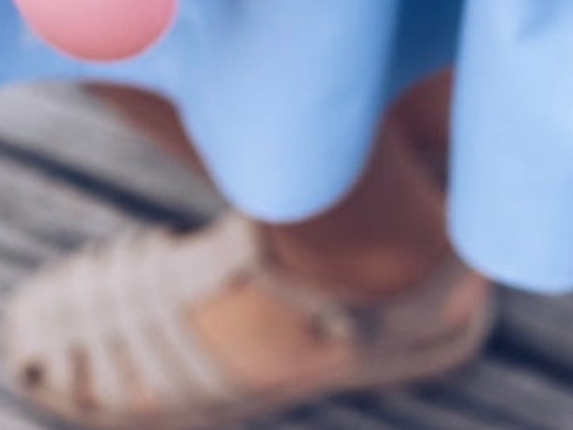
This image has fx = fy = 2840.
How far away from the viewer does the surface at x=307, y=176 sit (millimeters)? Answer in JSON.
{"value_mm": 788}

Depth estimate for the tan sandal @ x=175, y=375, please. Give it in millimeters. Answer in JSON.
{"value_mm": 919}

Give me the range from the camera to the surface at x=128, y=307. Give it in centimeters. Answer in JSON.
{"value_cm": 93.9}

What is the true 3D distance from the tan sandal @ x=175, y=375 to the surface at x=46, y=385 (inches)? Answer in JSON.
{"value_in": 1.7}

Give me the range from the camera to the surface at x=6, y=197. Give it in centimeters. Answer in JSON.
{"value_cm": 98.2}

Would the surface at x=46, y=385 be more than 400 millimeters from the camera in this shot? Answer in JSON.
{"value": true}

